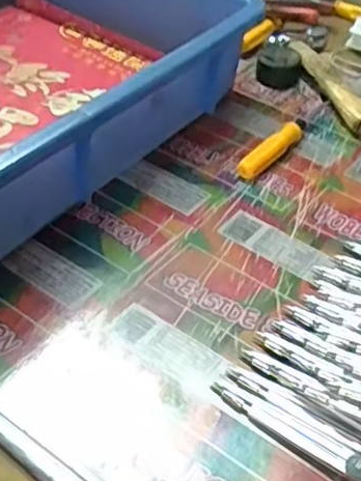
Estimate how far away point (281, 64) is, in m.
0.566
